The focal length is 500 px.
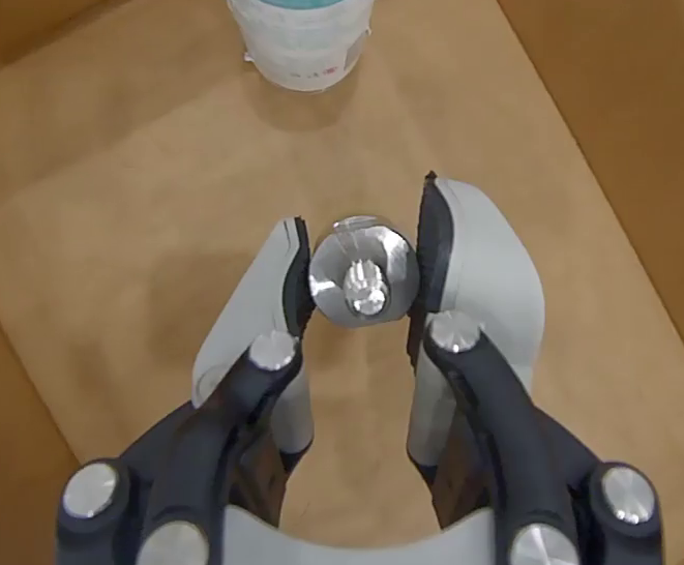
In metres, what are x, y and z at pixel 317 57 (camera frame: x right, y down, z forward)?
(-0.008, -0.062, 0.131)

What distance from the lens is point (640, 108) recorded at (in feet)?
0.44

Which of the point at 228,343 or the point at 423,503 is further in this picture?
the point at 423,503

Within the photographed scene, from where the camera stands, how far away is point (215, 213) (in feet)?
0.56

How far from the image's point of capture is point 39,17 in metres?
0.15

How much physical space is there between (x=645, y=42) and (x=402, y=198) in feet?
0.29

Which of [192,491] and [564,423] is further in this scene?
[564,423]

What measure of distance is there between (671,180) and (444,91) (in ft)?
0.26

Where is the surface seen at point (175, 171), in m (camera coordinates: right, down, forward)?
(-0.057, -0.038, 0.168)

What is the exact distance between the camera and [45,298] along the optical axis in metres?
0.17

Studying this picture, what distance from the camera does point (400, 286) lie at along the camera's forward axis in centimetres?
11.1

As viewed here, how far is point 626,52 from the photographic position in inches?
5.03

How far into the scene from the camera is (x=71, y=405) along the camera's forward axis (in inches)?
6.86

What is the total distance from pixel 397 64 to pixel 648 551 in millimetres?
153

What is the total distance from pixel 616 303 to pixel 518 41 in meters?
0.10

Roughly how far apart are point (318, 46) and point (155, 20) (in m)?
0.07

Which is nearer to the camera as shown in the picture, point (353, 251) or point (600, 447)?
point (353, 251)

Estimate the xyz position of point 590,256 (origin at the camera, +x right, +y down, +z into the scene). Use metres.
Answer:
(0.090, -0.009, 0.175)

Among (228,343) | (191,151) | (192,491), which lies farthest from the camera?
(191,151)

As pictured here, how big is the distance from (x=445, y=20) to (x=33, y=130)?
0.480ft

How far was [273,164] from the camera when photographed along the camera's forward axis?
0.17m

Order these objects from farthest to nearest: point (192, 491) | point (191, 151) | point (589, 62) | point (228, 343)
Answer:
1. point (191, 151)
2. point (589, 62)
3. point (228, 343)
4. point (192, 491)

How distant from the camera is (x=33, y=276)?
6.70 inches
